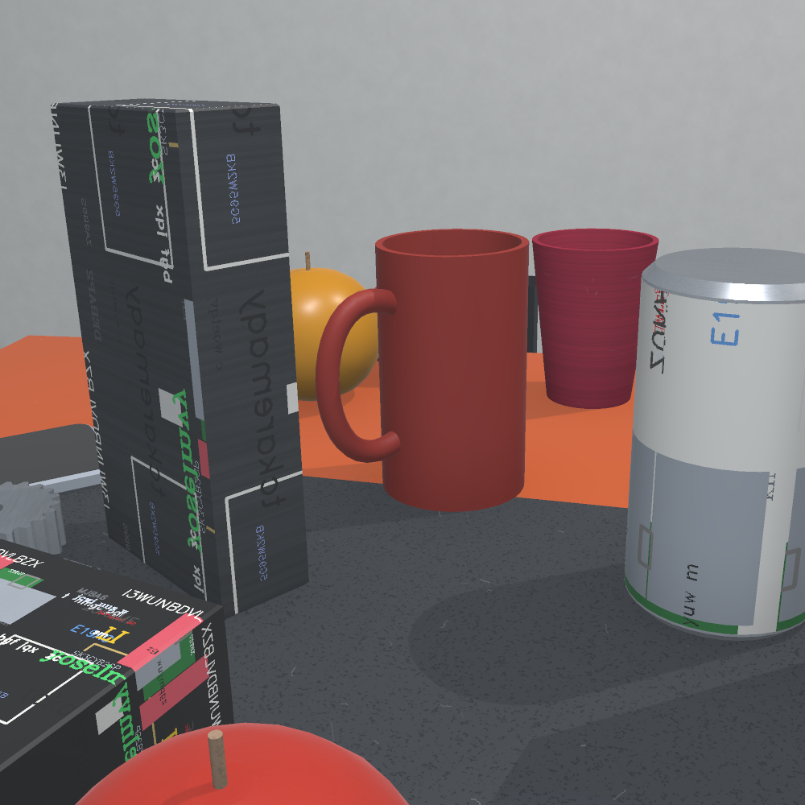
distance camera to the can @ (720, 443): 31.1 centimetres
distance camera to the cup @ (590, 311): 53.1 centimetres
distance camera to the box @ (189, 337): 32.3 centimetres
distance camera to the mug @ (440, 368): 41.3 centimetres
